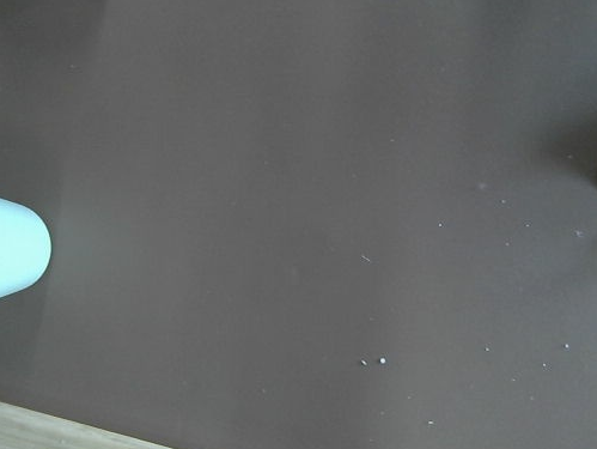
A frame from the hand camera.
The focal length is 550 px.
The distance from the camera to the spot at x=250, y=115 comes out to 34.1 centimetres.
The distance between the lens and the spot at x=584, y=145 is 31.5 centimetres.
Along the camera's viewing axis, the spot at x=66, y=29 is 35.9 centimetres out.
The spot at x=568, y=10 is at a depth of 31.8 centimetres.
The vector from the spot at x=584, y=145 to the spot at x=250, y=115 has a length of 19.3 centimetres.
